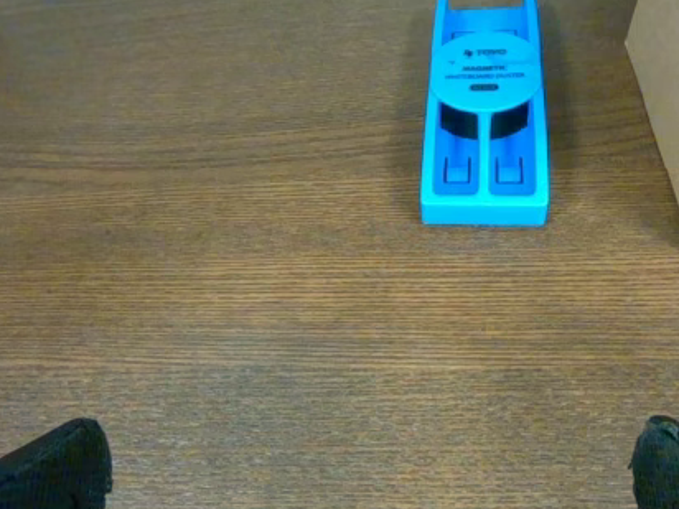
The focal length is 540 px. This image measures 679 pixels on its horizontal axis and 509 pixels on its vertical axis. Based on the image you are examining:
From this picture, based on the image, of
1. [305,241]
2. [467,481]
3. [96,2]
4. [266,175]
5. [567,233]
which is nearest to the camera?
[467,481]

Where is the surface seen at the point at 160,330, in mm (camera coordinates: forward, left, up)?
(238, 77, -33)

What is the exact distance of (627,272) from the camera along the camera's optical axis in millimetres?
206

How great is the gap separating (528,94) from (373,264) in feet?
0.333

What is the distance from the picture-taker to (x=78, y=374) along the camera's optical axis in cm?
23.4

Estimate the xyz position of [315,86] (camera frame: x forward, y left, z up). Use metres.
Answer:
(0.301, 0.013, 0.094)

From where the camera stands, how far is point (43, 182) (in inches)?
11.93

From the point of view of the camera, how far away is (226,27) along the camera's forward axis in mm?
348

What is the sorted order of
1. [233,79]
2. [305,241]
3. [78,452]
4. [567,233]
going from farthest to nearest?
[233,79]
[305,241]
[567,233]
[78,452]

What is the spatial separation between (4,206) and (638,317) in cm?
31.6

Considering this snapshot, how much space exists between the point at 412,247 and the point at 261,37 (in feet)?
0.606

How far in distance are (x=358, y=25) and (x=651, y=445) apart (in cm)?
29.4

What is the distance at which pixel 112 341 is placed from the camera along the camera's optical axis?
9.43 inches

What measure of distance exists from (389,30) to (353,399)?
0.721 feet

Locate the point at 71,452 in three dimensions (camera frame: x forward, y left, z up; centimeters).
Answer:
(8.7, 4.2, -3.1)

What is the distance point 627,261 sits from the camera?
0.685 feet

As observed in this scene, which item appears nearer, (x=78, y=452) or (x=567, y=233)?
(x=78, y=452)

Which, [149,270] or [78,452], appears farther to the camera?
[149,270]

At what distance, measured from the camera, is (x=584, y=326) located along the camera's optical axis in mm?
199

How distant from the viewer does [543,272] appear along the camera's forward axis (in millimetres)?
214

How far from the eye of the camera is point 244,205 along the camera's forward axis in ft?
0.872

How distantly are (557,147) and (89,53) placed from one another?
301 mm
